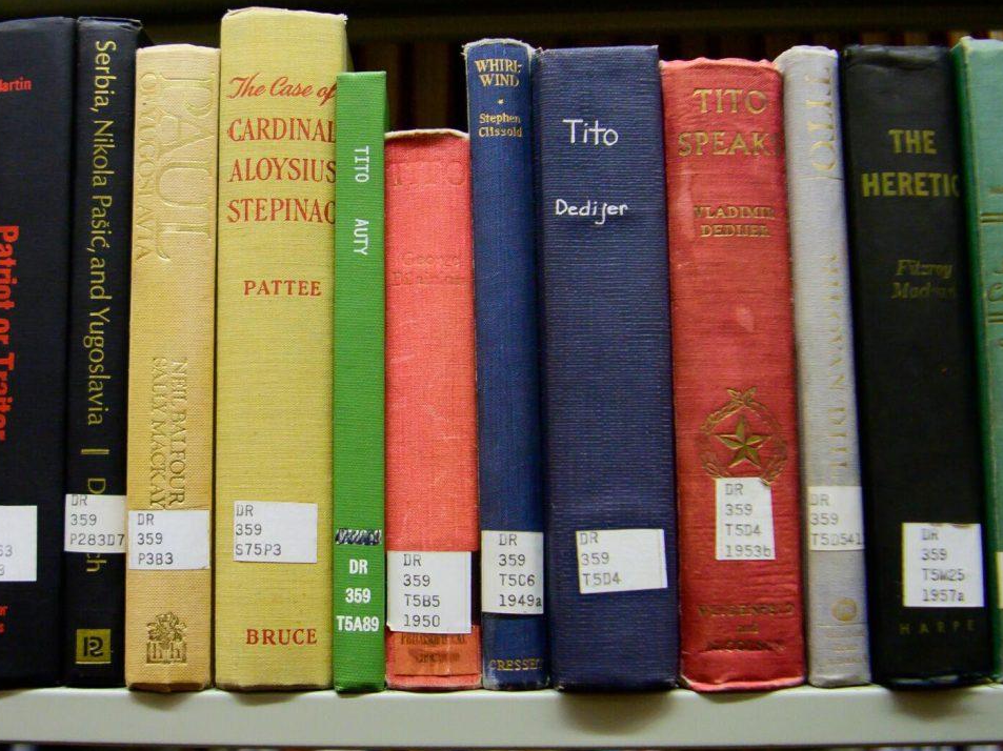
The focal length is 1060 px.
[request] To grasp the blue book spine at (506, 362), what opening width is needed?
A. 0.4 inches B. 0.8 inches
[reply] B. 0.8 inches
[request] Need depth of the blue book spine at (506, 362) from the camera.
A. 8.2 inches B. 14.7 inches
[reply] B. 14.7 inches
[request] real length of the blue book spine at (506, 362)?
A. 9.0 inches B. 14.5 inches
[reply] A. 9.0 inches
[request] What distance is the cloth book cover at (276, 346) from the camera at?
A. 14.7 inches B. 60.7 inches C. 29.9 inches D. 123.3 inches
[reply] A. 14.7 inches
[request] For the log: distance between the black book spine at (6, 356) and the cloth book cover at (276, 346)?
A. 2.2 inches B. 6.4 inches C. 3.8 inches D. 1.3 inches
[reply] C. 3.8 inches
